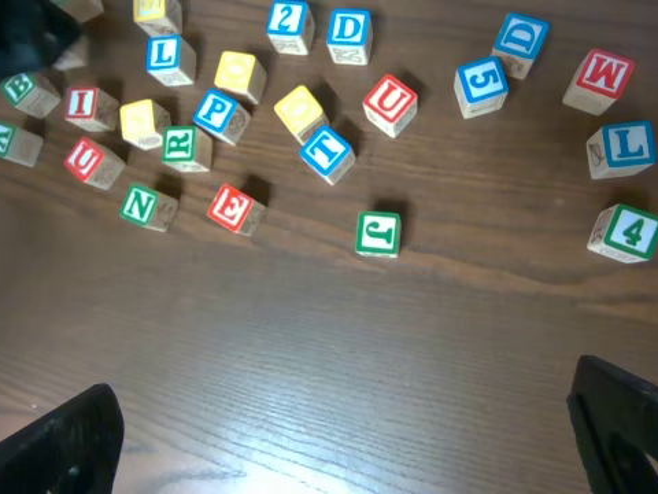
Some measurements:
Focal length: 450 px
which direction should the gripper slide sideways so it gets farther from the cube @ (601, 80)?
Left.
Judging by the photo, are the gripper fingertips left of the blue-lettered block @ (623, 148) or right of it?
Left.
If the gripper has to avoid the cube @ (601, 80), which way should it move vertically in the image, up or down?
Down.
